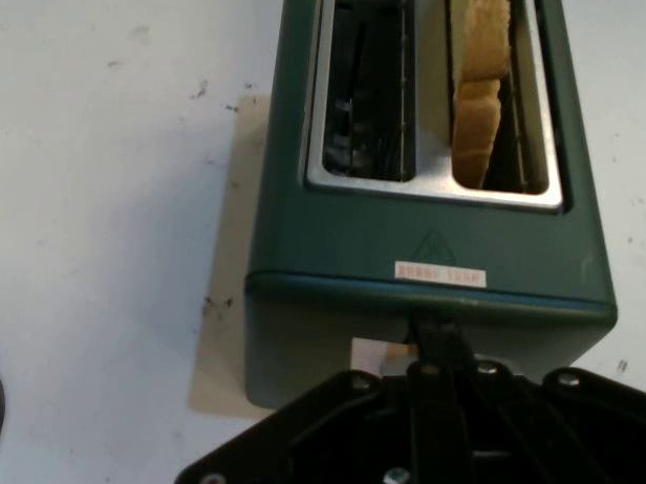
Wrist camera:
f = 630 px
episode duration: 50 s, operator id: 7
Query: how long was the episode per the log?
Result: The episode lasted 50 s.
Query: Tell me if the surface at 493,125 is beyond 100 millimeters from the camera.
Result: Yes.
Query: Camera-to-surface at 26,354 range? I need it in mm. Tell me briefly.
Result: Approximately 347 millimeters.
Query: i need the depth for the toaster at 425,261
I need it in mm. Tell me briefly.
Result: Close to 214 millimeters.
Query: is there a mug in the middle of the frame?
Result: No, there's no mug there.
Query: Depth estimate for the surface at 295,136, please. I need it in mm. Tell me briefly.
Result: About 236 millimeters from the camera.
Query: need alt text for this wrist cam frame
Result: A green toaster on a white surface with bread in its right slot, seen from above a black gripper.
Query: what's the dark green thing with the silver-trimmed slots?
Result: A toaster
